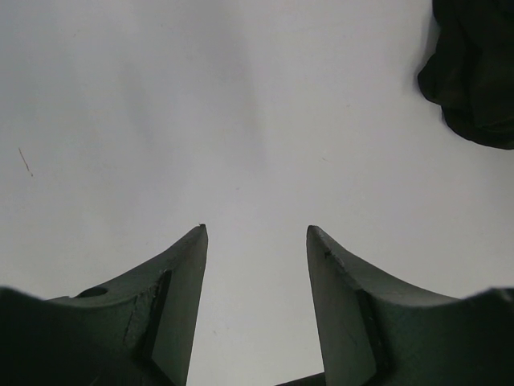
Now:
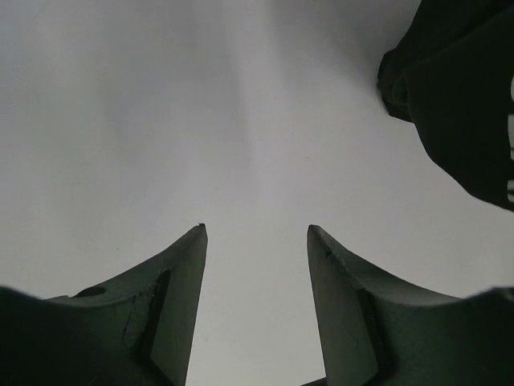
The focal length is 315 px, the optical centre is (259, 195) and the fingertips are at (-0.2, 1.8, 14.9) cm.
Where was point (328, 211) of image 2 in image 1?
[338, 209]
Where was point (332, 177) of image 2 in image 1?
[343, 176]
